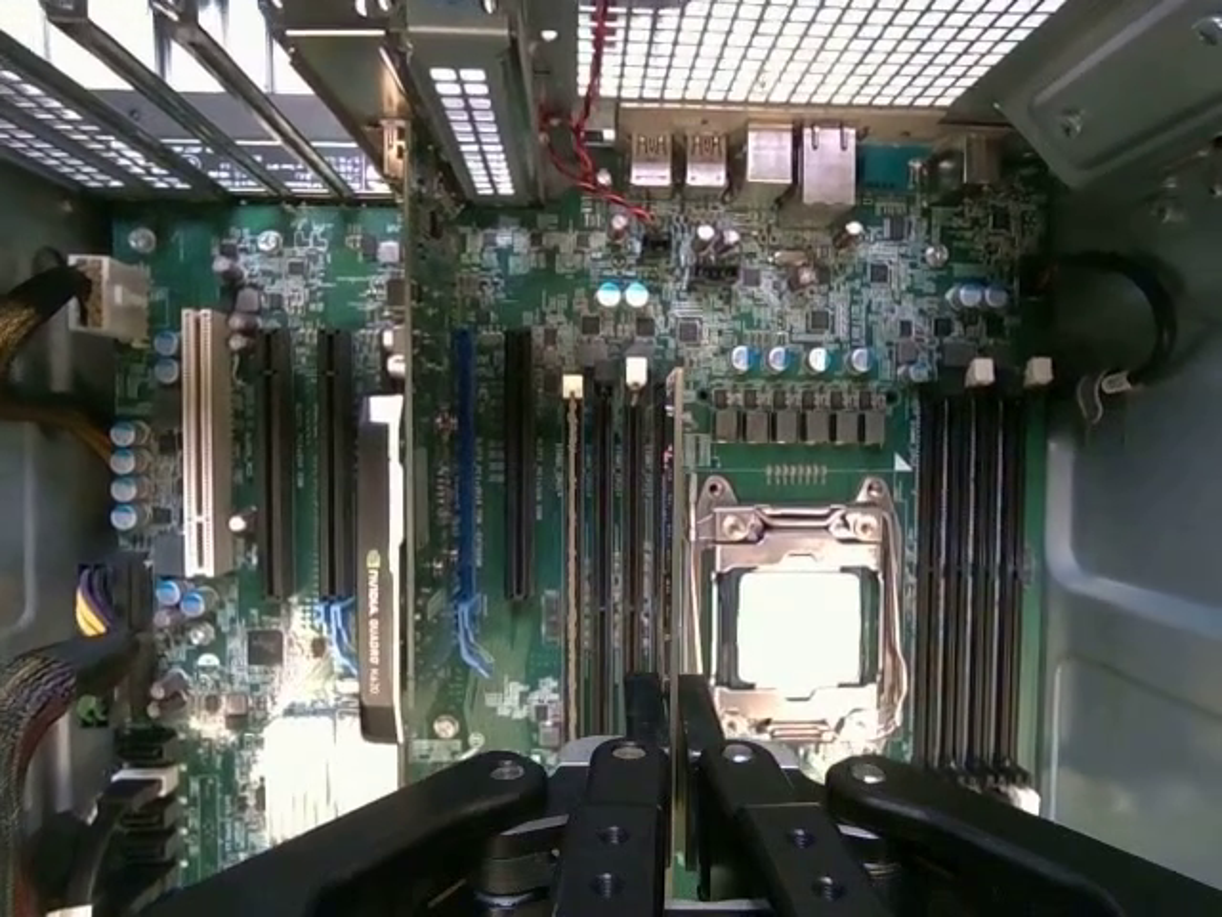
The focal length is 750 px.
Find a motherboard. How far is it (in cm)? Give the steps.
Pixel: (631, 444)
Endpoints: (131, 548), (920, 479)
Size in the image = √((920 − 131)² + (548 − 479)²) = 792 px
True size ≈ 27.2 cm
Depth = focal length × true size / size in the image = 750 × 27.2 / 792 = 25.8 cm
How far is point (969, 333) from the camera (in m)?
0.263
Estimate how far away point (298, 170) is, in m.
0.230
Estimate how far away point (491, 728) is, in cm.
26.0
